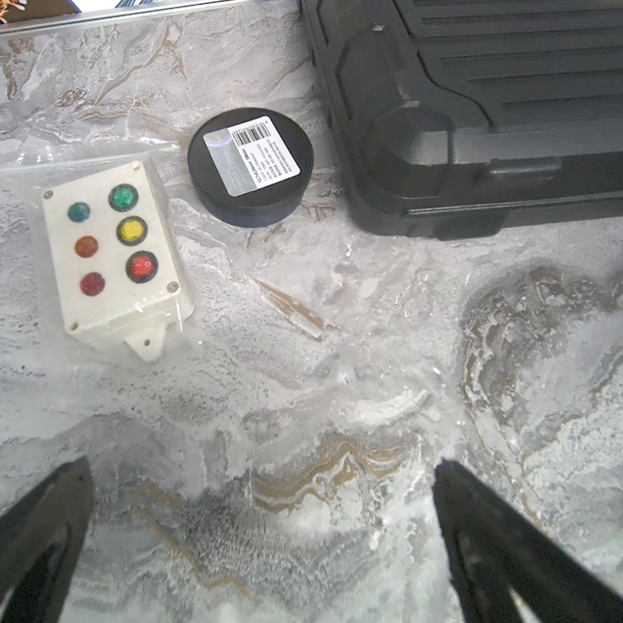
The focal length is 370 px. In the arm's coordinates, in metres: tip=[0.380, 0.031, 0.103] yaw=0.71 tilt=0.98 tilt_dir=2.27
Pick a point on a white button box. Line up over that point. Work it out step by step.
White button box: at (107, 255)
Where the gripper would land: (259, 489)
Gap right in the picture ~ -0.078 m
Gap up in the picture ~ 0.098 m
Picture right, in the arm's axes = (cos(yaw), sin(yaw)) = (cos(0.71), sin(0.71)) = (0.758, 0.652)
Picture up, in the arm's axes = (-sin(yaw), cos(yaw)) = (-0.652, 0.758)
Move = gap right * picture right + gap up * picture up = -0.078 * (0.758, 0.652) + 0.098 * (-0.652, 0.758) = (-0.123, 0.023) m
Goal = tip + move = (0.380, 0.031) + (-0.123, 0.023) = (0.257, 0.054) m
Distance to move = sqrt((-0.123)**2 + 0.023**2) = 0.125 m
Lined up before the move (within 0.02 m)? 0.125 >= 0.02, so no
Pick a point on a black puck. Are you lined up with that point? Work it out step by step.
Black puck: at (252, 166)
Where the gripper would land: (259, 489)
Gap right in the picture ~ -0.004 m
Gap up in the picture ~ 0.171 m
Picture right, in the arm's axes = (cos(yaw), sin(yaw)) = (cos(0.71), sin(0.71)) = (0.758, 0.652)
Picture up, in the arm's axes = (-sin(yaw), cos(yaw)) = (-0.652, 0.758)
Move = gap right * picture right + gap up * picture up = -0.004 * (0.758, 0.652) + 0.171 * (-0.652, 0.758) = (-0.115, 0.127) m
Goal = tip + move = (0.380, 0.031) + (-0.115, 0.127) = (0.265, 0.158) m
Distance to move = sqrt((-0.115)**2 + 0.127**2) = 0.171 m
Lined up (within 0.02 m)? 0.171 >= 0.02, so no
